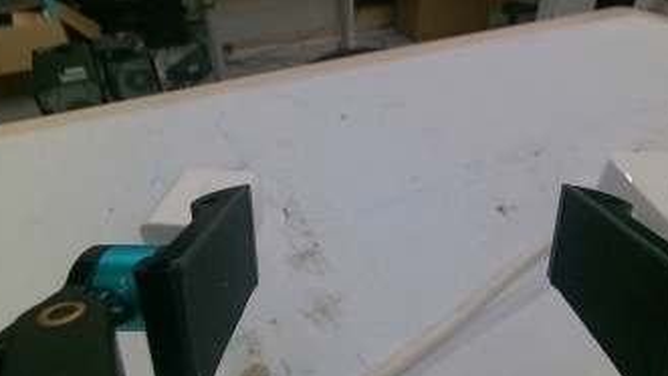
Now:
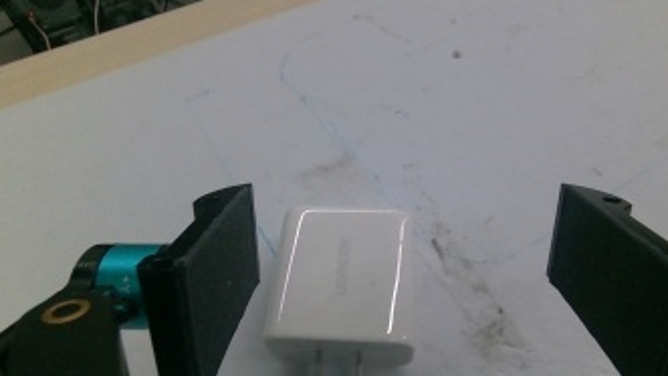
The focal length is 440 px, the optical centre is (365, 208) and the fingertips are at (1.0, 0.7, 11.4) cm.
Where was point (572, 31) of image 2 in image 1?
[430, 106]
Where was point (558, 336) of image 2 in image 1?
[350, 259]
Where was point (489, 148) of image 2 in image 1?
[344, 164]
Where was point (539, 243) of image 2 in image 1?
[359, 213]
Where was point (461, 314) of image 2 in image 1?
[287, 245]
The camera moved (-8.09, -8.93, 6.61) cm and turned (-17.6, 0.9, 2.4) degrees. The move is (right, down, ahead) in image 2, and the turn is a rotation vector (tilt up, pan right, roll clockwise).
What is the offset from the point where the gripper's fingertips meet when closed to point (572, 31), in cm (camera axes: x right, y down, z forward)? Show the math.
Same point in image 1: (430, 106)
Lens distortion: small
Without the rotation = (430, 106) rotated by (17.6, -0.9, -2.4) degrees = (423, -55)
Shift in x = 423 - 572 = -149 px
Pixels from centre = 423 - 365 = 58 px
Depth = (focal length × move right - pixels from centre × move ahead) / shift = (440 × (-8.09) - 58 × 6.61) / (-149) = (-3559.6 - 383.38) / (-149) = -3942.98 / (-149) = 26.5 cm
Right of the camera = (x - centre x) × depth / focal length = (572 - 365) × 26.5 / 440 = 12.5 cm
Down from the camera = (y - centre y) × depth / focal length = (31 - 208) × 26.5 / 440 = -10.7 cm
Offset = (right, down, depth) - fingertips = (12.5, -10.7, 26.5) - (1.0, 0.7, 11.4) = (11.5, -11.4, 15.1) cm
Is that point where the fingertips would close? no
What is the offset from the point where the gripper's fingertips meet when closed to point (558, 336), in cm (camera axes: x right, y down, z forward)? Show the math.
Same point in image 1: (350, 259)
Lens distortion: small
Without the rotation = (350, 259) rotated by (17.6, -0.9, -2.4) degrees = (342, 123)
Shift in x = 342 - 558 = -216 px
Pixels from centre = 342 - 365 = -23 px
Depth = (focal length × move right - pixels from centre × move ahead) / shift = (440 × (-8.09) - (-23) × 6.61) / (-216) = (-3559.6 - (-152.03)) / (-216) = -3407.57 / (-216) = 15.8 cm
Right of the camera = (x - centre x) × depth / focal length = (558 - 365) × 15.8 / 440 = 6.9 cm
Down from the camera = (y - centre y) × depth / focal length = (336 - 208) × 15.8 / 440 = 4.6 cm
Offset = (right, down, depth) - fingertips = (6.9, 4.6, 15.8) - (1.0, 0.7, 11.4) = (5.9, 3.9, 4.4) cm
Is that point where the fingertips would close? no
